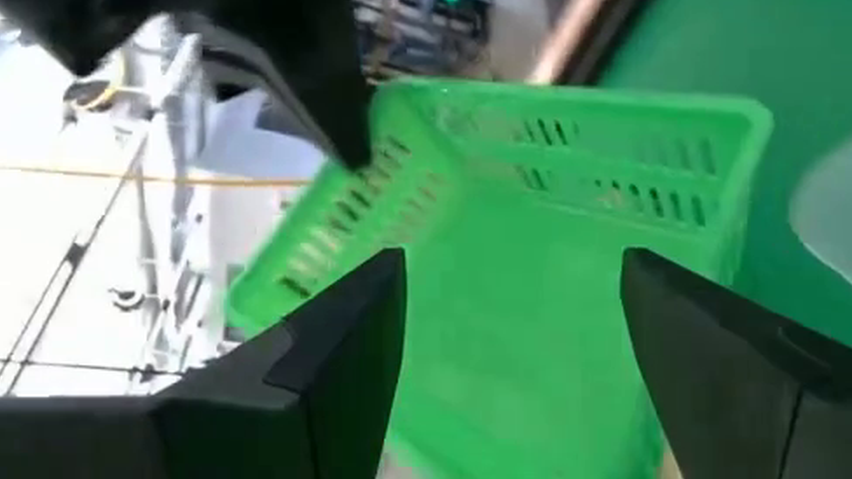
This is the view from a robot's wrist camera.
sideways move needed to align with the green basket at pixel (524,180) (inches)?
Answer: 0.5in right.
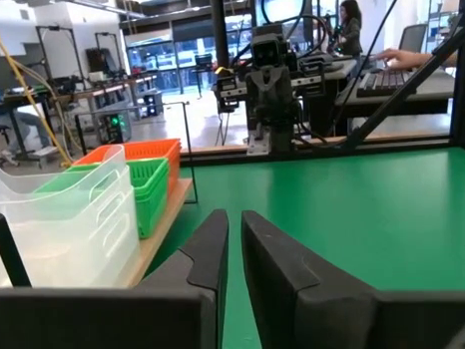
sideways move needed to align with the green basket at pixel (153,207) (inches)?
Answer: 2.9in left.
